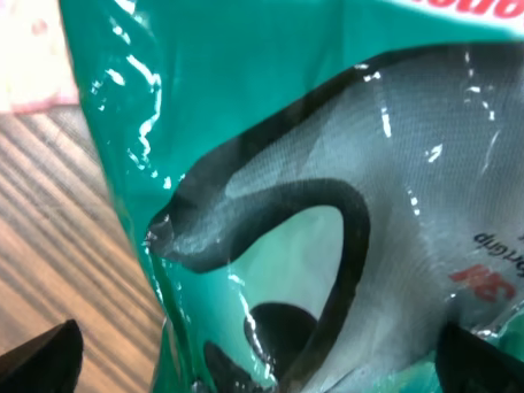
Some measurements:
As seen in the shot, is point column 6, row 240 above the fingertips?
Yes.
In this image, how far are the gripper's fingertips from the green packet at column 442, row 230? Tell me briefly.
Approximately 5 centimetres.
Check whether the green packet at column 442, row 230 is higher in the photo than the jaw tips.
Yes.
